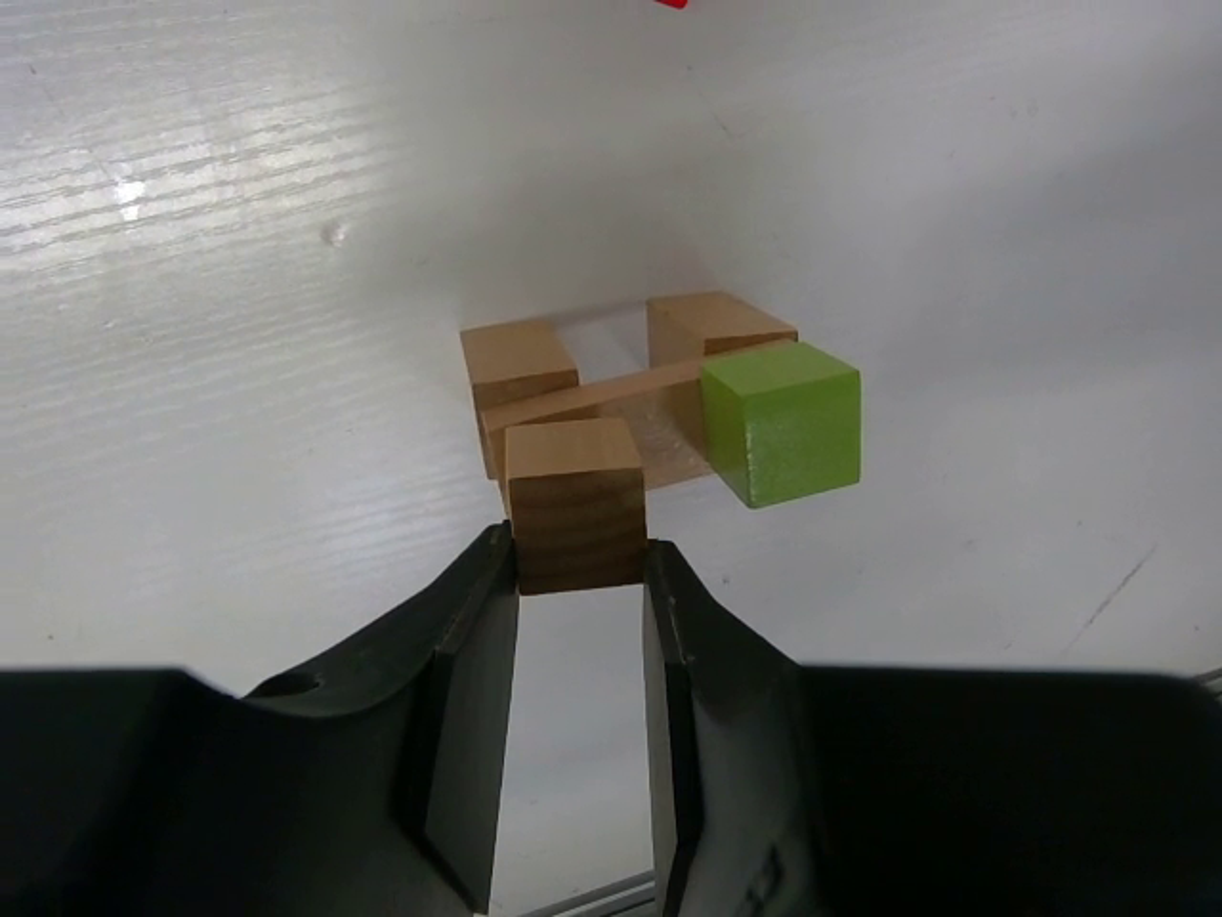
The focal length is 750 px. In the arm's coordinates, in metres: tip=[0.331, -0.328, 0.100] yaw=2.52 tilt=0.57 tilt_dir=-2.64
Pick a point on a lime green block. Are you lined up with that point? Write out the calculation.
Lime green block: at (783, 405)
Spot straight below the gripper: (580, 549)
Offset right in the image ≈ 0.038 m
Offset up in the image ≈ 0.029 m
Image right, in the arm's axes = (cos(yaw), sin(yaw)) = (cos(2.52), sin(2.52)) = (-0.813, 0.582)
Image up, in the arm's axes = (-sin(yaw), cos(yaw)) = (-0.582, -0.813)
Move = offset right × image right + offset up × image up = 0.038 × (-0.813, 0.582) + 0.029 × (-0.582, -0.813) = (-0.048, -0.001) m
New position = tip + move = (0.331, -0.328) + (-0.048, -0.001) = (0.283, -0.329) m
Length of the move = √((-0.048)² + (-0.001)²) = 0.048 m
Lined up (within 0.02 m)? 0.048 ≥ 0.02, so no
